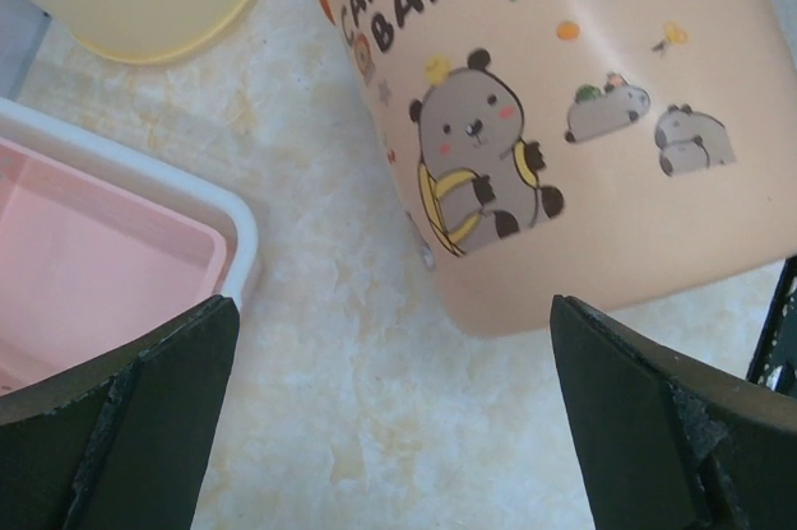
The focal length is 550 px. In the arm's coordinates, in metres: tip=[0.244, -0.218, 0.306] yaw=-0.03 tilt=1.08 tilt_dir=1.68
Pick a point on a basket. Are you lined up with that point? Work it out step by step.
Basket: pixel (83, 176)
Where the gripper would land if it went straight down: (483, 336)
Error right in the picture: about -0.289 m
Error up in the picture: about 0.117 m
Picture right, in the arm's axes = (cos(yaw), sin(yaw)) = (cos(-0.03), sin(-0.03)) = (1.000, -0.030)
Picture up, in the arm's axes = (-sin(yaw), cos(yaw)) = (0.030, 1.000)
Move = error right * picture right + error up * picture up = -0.289 * (1.000, -0.030) + 0.117 * (0.030, 1.000) = (-0.285, 0.126) m
Goal = tip + move = (0.244, -0.218) + (-0.285, 0.126) = (-0.041, -0.092) m
Length of the move = sqrt((-0.285)^2 + 0.126^2) = 0.312 m
Lined up (within 0.02 m)? 0.312 >= 0.02, so no
